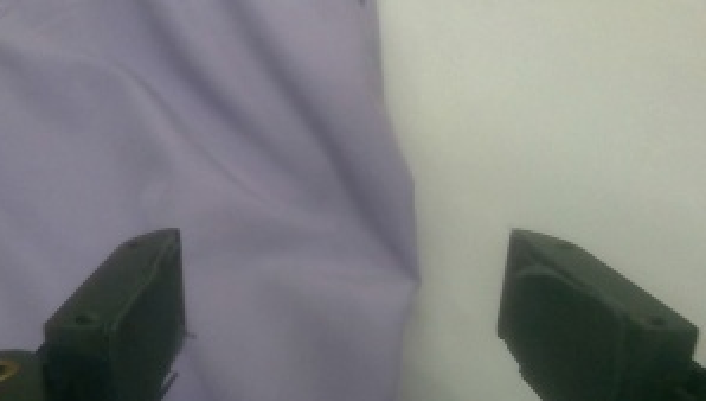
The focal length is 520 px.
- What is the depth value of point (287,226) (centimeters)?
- 16.1 cm, roughly.
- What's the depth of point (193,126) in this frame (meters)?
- That's 0.186 m.
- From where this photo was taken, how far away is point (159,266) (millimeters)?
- About 83 mm from the camera.
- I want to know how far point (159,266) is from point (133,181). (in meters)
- Roughly 0.103 m in a straight line.
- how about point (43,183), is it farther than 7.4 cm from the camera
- yes
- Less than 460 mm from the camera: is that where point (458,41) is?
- yes
